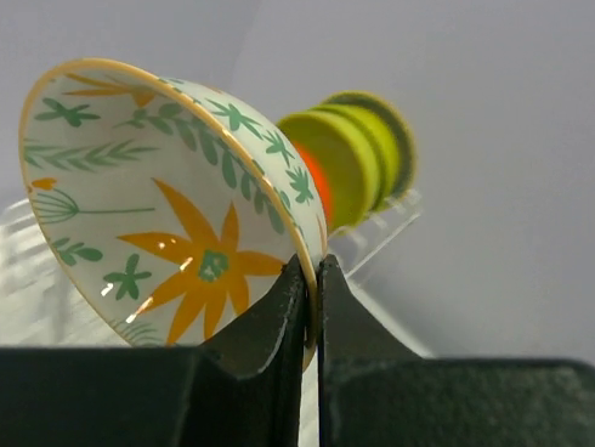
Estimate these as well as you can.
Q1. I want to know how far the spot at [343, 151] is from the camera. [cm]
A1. 36.8 cm

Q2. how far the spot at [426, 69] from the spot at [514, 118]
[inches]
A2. 4.9 in

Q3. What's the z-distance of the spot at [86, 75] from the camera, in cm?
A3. 14.7 cm

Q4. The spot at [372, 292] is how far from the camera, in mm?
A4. 739 mm

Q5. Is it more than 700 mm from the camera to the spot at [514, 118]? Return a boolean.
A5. False

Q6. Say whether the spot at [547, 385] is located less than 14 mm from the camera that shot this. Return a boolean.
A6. False

